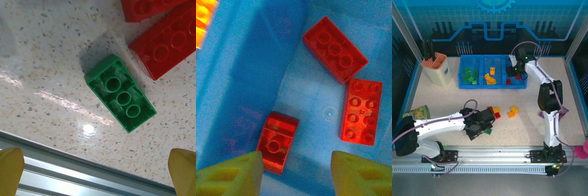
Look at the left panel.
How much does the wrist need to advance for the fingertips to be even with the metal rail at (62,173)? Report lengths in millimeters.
58 mm.
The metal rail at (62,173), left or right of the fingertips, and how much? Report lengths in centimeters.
Left: 3.6 cm.
